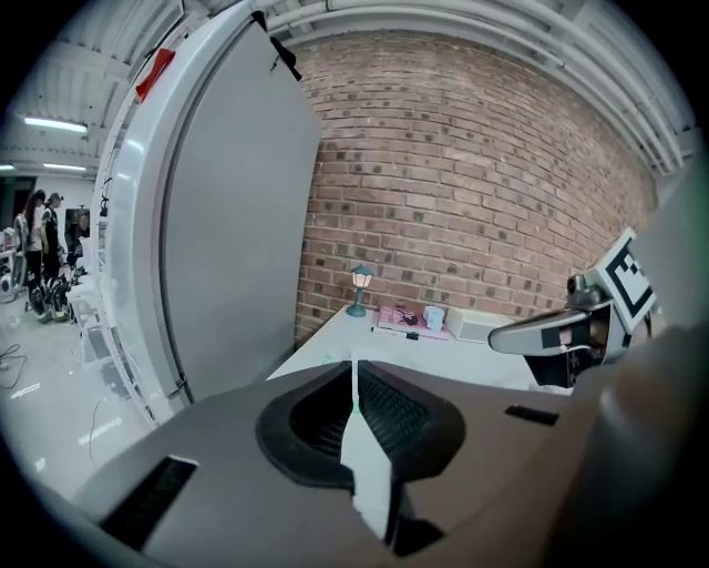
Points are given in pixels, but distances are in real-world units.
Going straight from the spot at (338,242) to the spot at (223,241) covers 0.446 metres.
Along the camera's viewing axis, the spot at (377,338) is 0.459 metres out.
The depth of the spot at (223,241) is 0.295 metres.
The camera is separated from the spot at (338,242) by 0.680 metres.
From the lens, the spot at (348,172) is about 0.629 metres away.
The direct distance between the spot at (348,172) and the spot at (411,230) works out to 0.357 metres.
